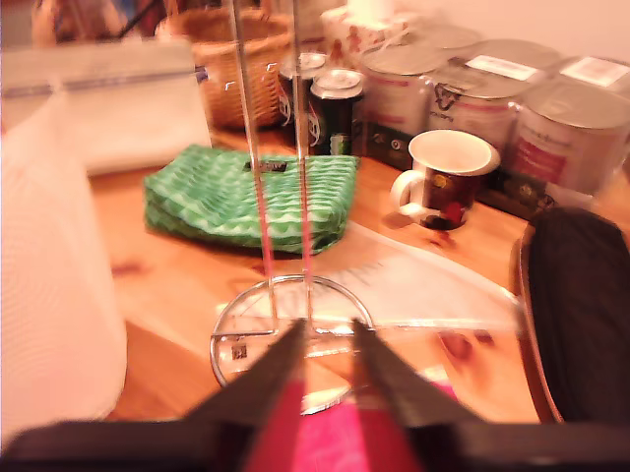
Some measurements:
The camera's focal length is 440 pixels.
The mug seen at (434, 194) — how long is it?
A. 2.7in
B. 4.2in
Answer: B
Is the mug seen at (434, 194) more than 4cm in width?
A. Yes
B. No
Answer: A
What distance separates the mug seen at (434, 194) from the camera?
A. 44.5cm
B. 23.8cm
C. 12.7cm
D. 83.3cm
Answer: A
